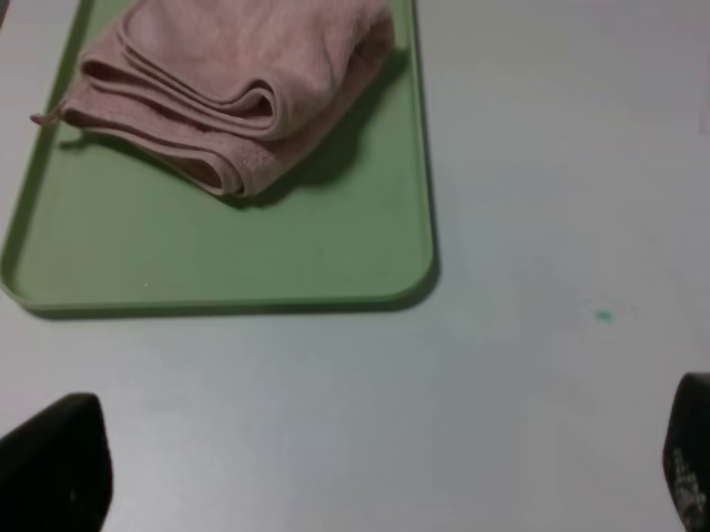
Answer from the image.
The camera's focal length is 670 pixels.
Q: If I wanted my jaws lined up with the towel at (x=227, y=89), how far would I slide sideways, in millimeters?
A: Something like 80 mm left.
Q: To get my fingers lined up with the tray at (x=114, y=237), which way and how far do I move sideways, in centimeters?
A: Looks like 14.9 cm left.
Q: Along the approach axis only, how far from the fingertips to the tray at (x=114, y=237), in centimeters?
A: 28.1 cm along the approach axis.
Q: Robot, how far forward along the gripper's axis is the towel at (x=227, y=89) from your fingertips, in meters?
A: 0.310 m from the fingertips.
